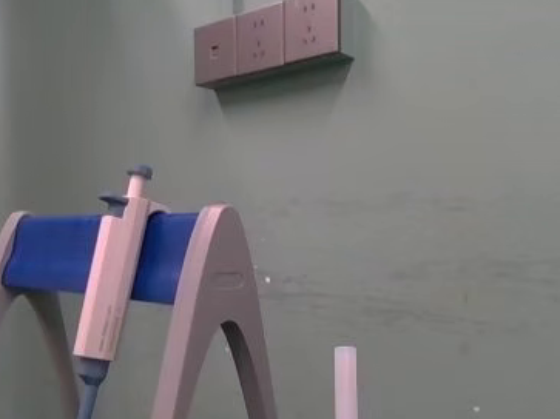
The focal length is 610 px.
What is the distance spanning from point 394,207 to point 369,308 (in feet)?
0.433

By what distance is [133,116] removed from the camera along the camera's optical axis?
3.547ft

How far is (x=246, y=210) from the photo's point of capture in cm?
90.3

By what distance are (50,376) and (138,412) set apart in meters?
0.300

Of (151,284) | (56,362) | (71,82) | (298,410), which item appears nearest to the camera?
(151,284)

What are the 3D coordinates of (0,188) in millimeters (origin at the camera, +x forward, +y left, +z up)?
(1379, 614, 43)

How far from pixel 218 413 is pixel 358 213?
396 millimetres

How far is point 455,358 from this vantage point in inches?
26.76

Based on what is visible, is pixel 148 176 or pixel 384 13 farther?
pixel 384 13

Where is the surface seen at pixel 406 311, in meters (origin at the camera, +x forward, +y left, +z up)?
(0.725, -0.154, -0.125)

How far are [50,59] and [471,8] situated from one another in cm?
87.8

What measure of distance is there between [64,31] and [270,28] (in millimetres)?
567

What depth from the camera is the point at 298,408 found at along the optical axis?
82.4cm

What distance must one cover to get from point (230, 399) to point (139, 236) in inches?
20.93

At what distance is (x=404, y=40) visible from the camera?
74.5 centimetres

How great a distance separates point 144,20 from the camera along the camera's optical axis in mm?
1069

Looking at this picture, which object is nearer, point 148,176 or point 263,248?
point 148,176

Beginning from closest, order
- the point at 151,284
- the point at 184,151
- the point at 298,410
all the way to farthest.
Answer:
the point at 151,284, the point at 298,410, the point at 184,151

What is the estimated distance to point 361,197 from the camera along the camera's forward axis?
0.775 meters

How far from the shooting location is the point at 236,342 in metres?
0.433

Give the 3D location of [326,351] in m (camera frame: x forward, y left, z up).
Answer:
(0.796, -0.062, -0.191)

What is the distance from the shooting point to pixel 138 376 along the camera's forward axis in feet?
3.454

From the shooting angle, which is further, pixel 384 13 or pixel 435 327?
pixel 384 13
